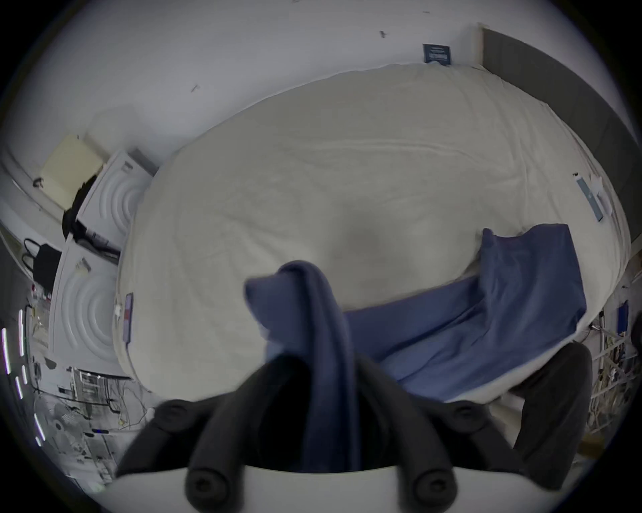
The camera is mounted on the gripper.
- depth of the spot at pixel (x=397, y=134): 29.3 cm.
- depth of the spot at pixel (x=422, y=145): 26.3 cm.
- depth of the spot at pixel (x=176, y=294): 33.0 cm.
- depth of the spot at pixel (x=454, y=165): 22.9 cm.
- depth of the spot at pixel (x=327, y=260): 24.0 cm.
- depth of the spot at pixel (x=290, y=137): 41.3 cm.
